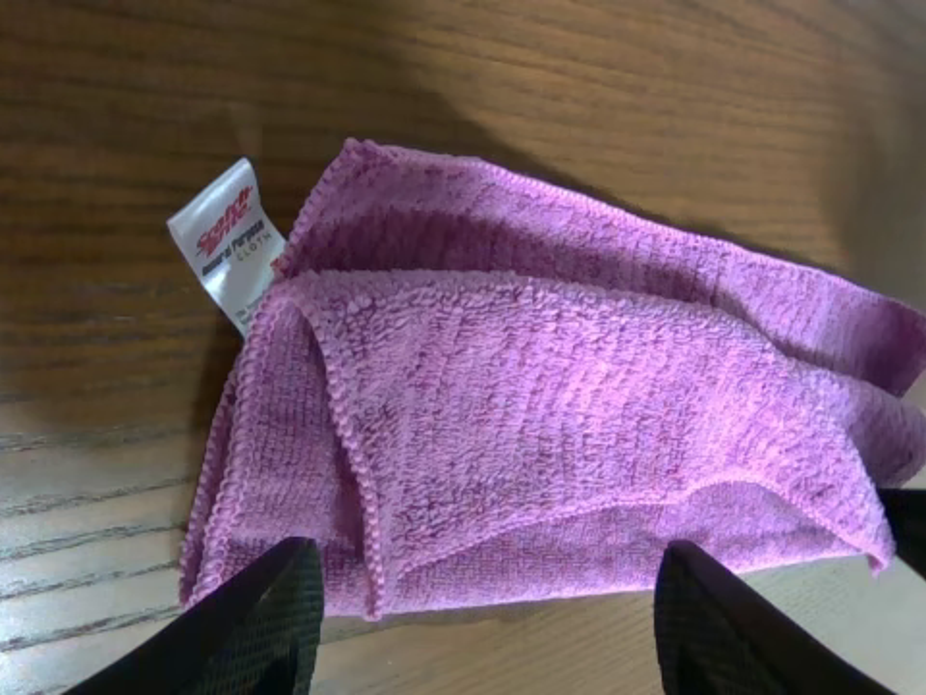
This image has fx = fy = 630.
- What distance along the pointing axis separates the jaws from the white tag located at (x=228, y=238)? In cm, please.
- About 6.4 centimetres.
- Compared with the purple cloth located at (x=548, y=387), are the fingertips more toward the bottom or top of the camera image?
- Bottom.
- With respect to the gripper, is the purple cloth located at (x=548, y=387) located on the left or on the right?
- Right.
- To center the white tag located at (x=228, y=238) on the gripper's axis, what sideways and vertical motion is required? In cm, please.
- Left: 5.6 centimetres, then up: 3.3 centimetres.
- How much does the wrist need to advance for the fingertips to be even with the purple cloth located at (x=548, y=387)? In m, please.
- About 0.075 metres.
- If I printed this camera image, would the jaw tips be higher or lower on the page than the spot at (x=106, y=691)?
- Higher.
